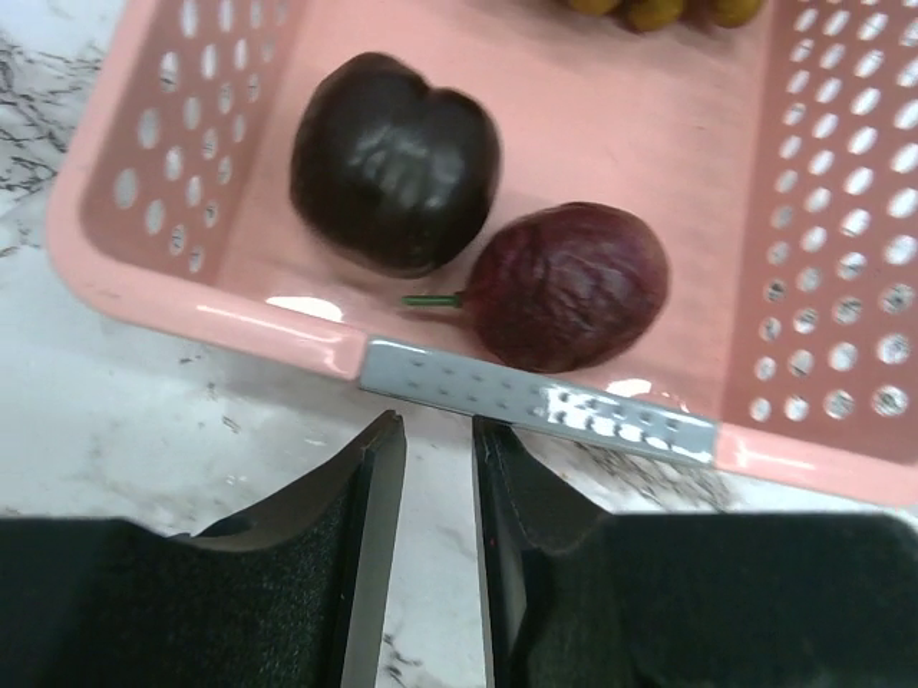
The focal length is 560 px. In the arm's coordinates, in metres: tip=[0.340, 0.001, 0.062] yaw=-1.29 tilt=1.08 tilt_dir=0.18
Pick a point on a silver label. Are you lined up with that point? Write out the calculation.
Silver label: at (534, 406)
Spot straight below the gripper: (437, 421)
Gap right in the image ≈ 0.014 m
Gap up in the image ≈ 0.000 m
Image right, in the arm's axes = (cos(yaw), sin(yaw)) = (cos(-1.29), sin(-1.29)) = (0.277, -0.961)
Image up, in the arm's axes = (-sin(yaw), cos(yaw)) = (0.961, 0.277)
Move = gap right · image right + gap up · image up = 0.014 · (0.277, -0.961) + 0.000 · (0.961, 0.277) = (0.004, -0.013) m
Target = tip + move = (0.340, 0.001) + (0.004, -0.013) = (0.344, -0.012) m
Distance to move = √(0.004² + (-0.013)²) = 0.014 m
Lined up (within 0.02 m)? 0.014 < 0.02, so yes
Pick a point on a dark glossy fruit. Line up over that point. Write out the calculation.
Dark glossy fruit: at (395, 161)
Spot straight below the gripper: (437, 421)
Gap right in the image ≈ -0.014 m
Gap up in the image ≈ 0.068 m
Image right, in the arm's axes = (cos(yaw), sin(yaw)) = (cos(-1.29), sin(-1.29)) = (0.277, -0.961)
Image up, in the arm's axes = (-sin(yaw), cos(yaw)) = (0.961, 0.277)
Move = gap right · image right + gap up · image up = -0.014 · (0.277, -0.961) + 0.068 · (0.961, 0.277) = (0.061, 0.032) m
Target = tip + move = (0.340, 0.001) + (0.061, 0.032) = (0.401, 0.033) m
Distance to move = √(0.061² + 0.032²) = 0.069 m
Lined up before the move (within 0.02 m)? 0.069 ≥ 0.02, so no
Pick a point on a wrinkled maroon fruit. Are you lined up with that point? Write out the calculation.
Wrinkled maroon fruit: at (570, 284)
Spot straight below the gripper: (437, 421)
Gap right in the image ≈ 0.035 m
Gap up in the image ≈ 0.037 m
Image right, in the arm's axes = (cos(yaw), sin(yaw)) = (cos(-1.29), sin(-1.29)) = (0.277, -0.961)
Image up, in the arm's axes = (-sin(yaw), cos(yaw)) = (0.961, 0.277)
Move = gap right · image right + gap up · image up = 0.035 · (0.277, -0.961) + 0.037 · (0.961, 0.277) = (0.045, -0.023) m
Target = tip + move = (0.340, 0.001) + (0.045, -0.023) = (0.385, -0.022) m
Distance to move = √(0.045² + (-0.023)²) = 0.051 m
Lined up (within 0.02 m)? 0.051 ≥ 0.02, so no
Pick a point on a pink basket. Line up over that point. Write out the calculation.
Pink basket: at (217, 320)
Spot straight below the gripper: (437, 421)
Gap right in the image ≈ -0.049 m
Gap up in the image ≈ 0.017 m
Image right, in the arm's axes = (cos(yaw), sin(yaw)) = (cos(-1.29), sin(-1.29)) = (0.277, -0.961)
Image up, in the arm's axes = (-sin(yaw), cos(yaw)) = (0.961, 0.277)
Move = gap right · image right + gap up · image up = -0.049 · (0.277, -0.961) + 0.017 · (0.961, 0.277) = (0.003, 0.052) m
Target = tip + move = (0.340, 0.001) + (0.003, 0.052) = (0.343, 0.053) m
Distance to move = √(0.003² + 0.052²) = 0.052 m
Lined up before the move (within 0.02 m)? 0.052 ≥ 0.02, so no
